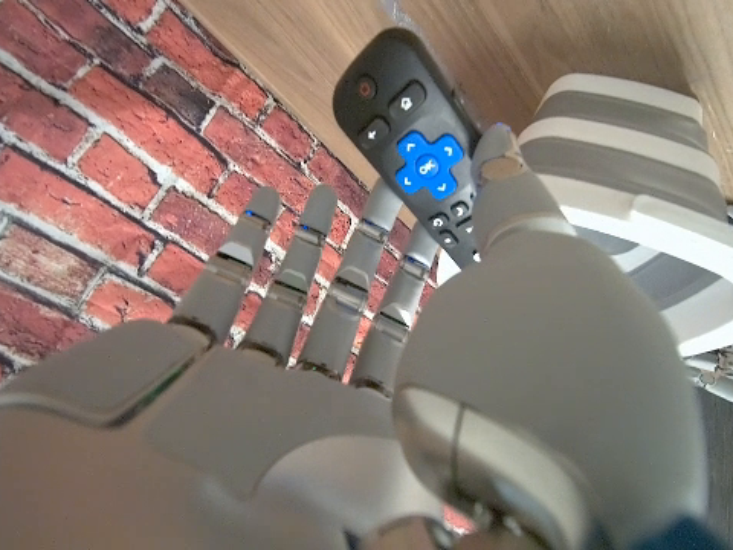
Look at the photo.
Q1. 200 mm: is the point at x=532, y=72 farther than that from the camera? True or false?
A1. True

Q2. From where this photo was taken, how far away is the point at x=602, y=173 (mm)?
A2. 268

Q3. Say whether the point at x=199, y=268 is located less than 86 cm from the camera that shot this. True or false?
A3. True

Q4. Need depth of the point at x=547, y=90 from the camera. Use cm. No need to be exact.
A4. 38

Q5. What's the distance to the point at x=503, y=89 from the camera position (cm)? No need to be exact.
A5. 40

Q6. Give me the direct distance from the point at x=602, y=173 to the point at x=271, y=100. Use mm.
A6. 501

